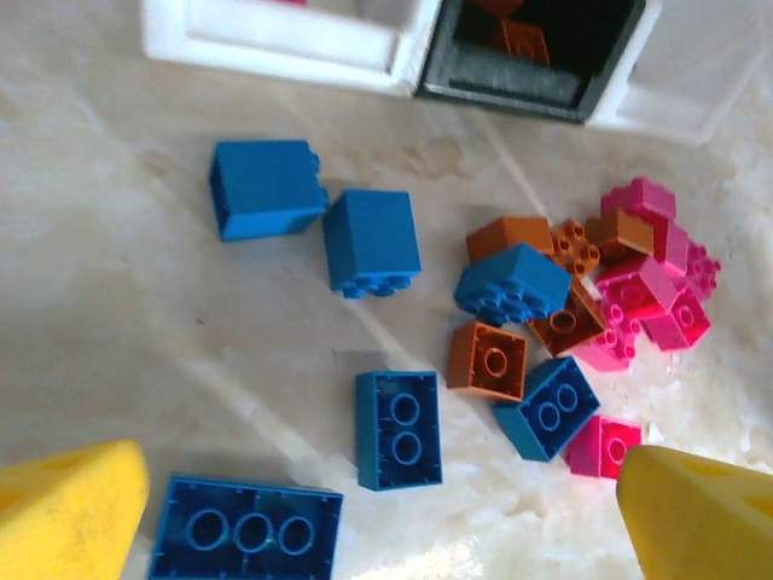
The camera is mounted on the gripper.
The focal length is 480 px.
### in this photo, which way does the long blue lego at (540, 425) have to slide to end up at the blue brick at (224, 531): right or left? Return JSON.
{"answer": "left"}

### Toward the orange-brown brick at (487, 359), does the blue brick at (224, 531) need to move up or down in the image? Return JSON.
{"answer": "up"}

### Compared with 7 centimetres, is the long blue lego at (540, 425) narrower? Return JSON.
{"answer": true}

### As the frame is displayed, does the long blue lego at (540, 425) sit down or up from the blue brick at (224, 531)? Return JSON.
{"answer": "up"}

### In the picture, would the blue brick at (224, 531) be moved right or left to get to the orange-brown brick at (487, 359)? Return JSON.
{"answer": "right"}

